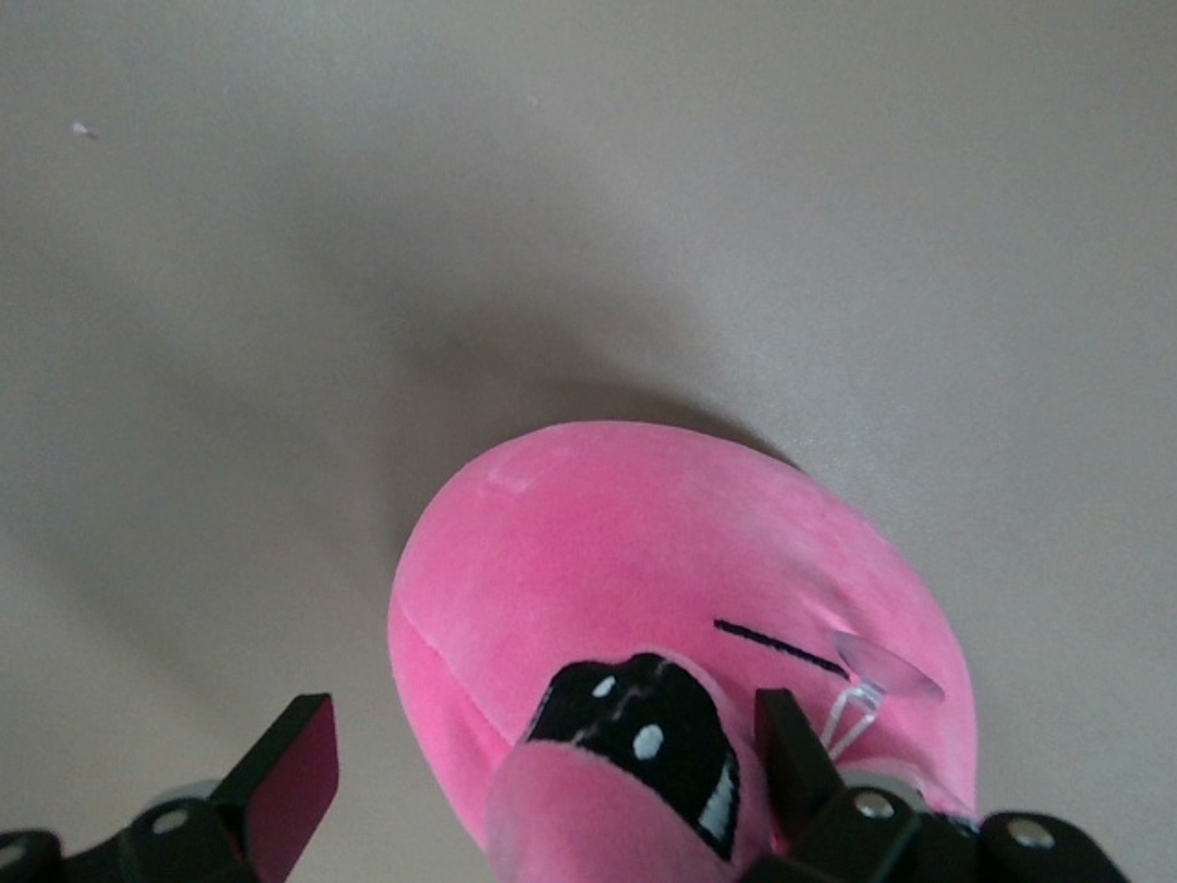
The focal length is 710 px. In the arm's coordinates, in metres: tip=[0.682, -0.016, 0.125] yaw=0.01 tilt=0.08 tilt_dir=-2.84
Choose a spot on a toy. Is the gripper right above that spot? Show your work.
Toy: at (626, 552)
Going straight down, the gripper lands at: (546, 703)
Error right in the image ≈ 0.017 m
Error up in the image ≈ 0.021 m
Image right, in the arm's axes = (cos(yaw), sin(yaw)) = (cos(0.01), sin(0.01)) = (1.000, 0.010)
Image up, in the arm's axes = (-sin(yaw), cos(yaw)) = (-0.010, 1.000)
Move = error right · image right + error up · image up = 0.017 · (1.000, 0.010) + 0.021 · (-0.010, 1.000) = (0.017, 0.021) m
Target = tip + move = (0.682, -0.016) + (0.017, 0.021) = (0.699, 0.005) m
Distance to move = √(0.017² + 0.021²) = 0.027 m
Lined up (within 0.02 m)? 0.027 ≥ 0.02, so no
